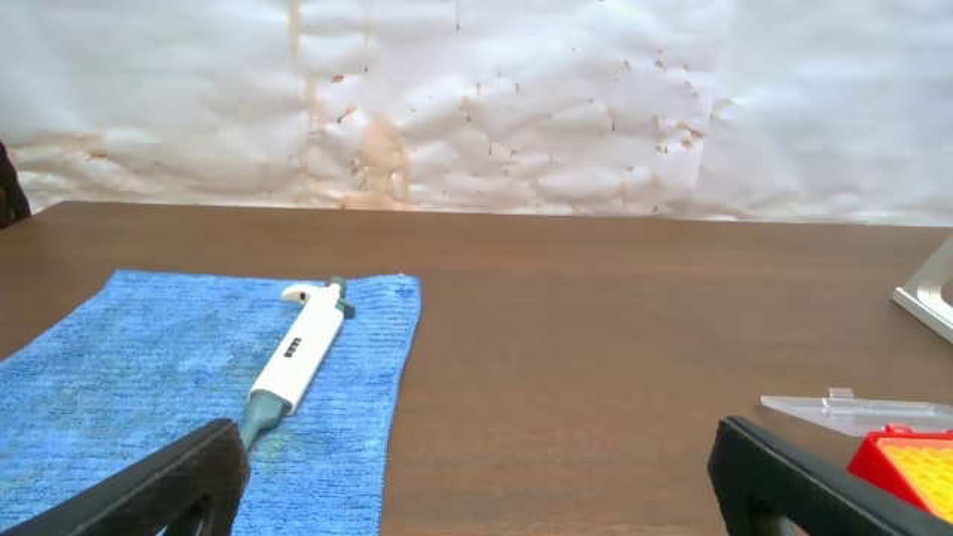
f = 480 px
Tell me the sideways distance I'd have to cover to line up with the cloth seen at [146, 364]. I need it in cm. Roughly is fine. Say it as you would aloud.
Left twenty-five centimetres
How far must the end effector move forward until its tips are level with the cloth, in cm? Roughly is fine. Say it as you would aloud.
Twenty centimetres
